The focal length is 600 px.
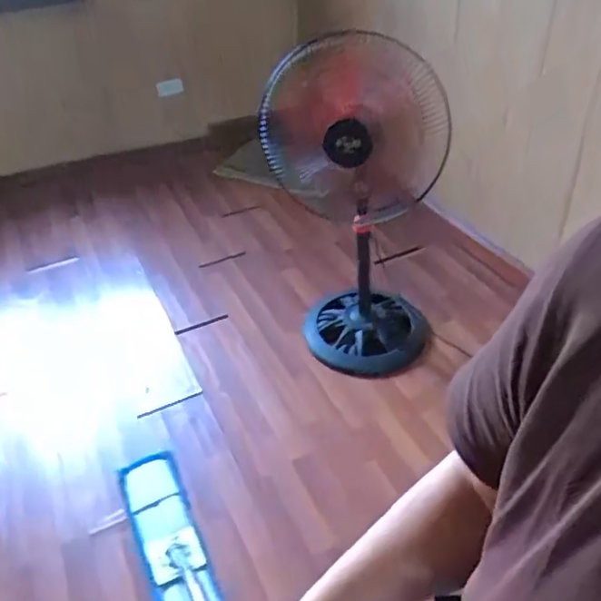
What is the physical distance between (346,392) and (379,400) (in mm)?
95

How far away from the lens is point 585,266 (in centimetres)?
23.4

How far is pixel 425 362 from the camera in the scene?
1.79 m

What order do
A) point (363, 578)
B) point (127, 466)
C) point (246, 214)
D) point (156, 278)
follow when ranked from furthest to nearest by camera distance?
point (246, 214) → point (156, 278) → point (127, 466) → point (363, 578)

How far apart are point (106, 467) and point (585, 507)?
147.8cm

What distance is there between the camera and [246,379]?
1.75 m

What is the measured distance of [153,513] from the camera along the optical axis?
143.8 centimetres

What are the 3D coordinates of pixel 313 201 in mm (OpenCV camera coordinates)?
(32, -239, 1446)

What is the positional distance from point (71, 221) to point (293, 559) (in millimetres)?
1630

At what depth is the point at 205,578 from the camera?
131.3cm

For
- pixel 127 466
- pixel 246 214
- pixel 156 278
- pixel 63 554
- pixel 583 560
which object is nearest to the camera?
pixel 583 560

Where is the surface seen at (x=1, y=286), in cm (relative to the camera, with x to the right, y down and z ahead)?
(-108.8, -5.1, 218.8)

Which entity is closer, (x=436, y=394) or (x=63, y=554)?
(x=63, y=554)

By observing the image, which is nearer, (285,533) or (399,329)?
(285,533)

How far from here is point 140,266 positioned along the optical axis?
2.20 metres

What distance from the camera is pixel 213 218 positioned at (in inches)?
95.36

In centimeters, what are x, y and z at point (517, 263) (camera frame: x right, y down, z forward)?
(65.8, -11.1, 182.1)

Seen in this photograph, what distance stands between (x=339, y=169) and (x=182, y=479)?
86.0 cm

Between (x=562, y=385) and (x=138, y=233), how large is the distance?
2.35 m

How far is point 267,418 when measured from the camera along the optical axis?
1.62 metres

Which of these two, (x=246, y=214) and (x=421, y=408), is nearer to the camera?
(x=421, y=408)

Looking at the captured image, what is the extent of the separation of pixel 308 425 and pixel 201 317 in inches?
22.52

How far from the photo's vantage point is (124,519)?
1430 millimetres
